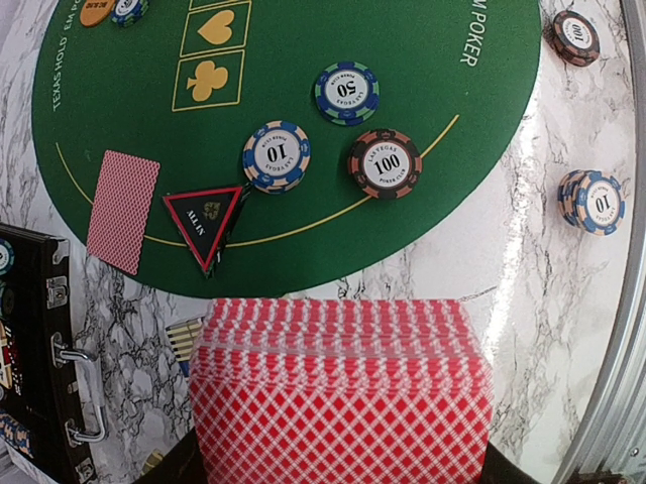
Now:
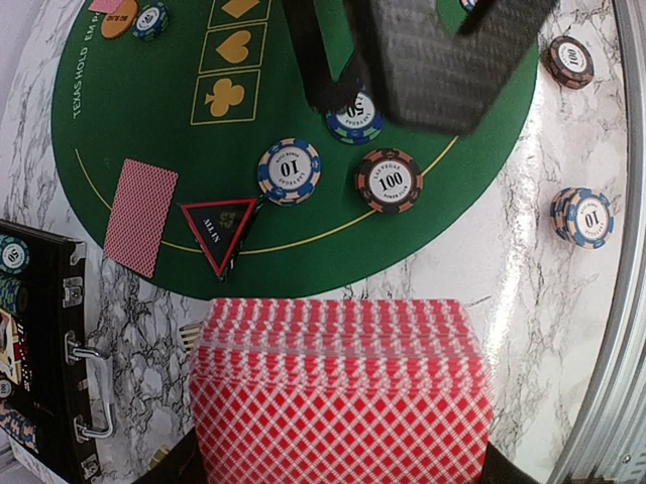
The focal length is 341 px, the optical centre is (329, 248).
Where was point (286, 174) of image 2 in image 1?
[273, 160]
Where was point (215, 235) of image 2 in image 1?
[199, 227]
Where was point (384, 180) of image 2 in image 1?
[379, 164]
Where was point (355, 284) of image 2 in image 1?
[351, 277]
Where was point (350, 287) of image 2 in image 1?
[345, 280]
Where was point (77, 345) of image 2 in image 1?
[63, 347]
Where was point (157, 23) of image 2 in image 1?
[137, 8]
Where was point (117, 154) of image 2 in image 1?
[98, 146]
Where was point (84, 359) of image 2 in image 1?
[72, 361]
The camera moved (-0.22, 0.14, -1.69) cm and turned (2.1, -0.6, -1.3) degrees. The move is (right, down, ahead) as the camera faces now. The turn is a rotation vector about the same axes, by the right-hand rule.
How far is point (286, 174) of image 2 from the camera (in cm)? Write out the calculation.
Match in image 1: (273, 160)
Lens distortion: small
With the camera's turn undone = (273, 160) rotated by (-2.1, 0.6, 1.3) degrees = (279, 172)
Parallax in x = 279 - 286 = -7 px, too small to triangulate
Depth by eye ≈ 21.4 cm
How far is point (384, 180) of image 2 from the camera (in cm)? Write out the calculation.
Match in image 1: (379, 164)
Lens distortion: small
With the camera's turn undone = (379, 164) rotated by (-2.1, 0.6, 1.3) degrees = (384, 178)
Parallax in y = 178 - 180 = -2 px, too small to triangulate
Depth by eye ≈ 20.4 cm
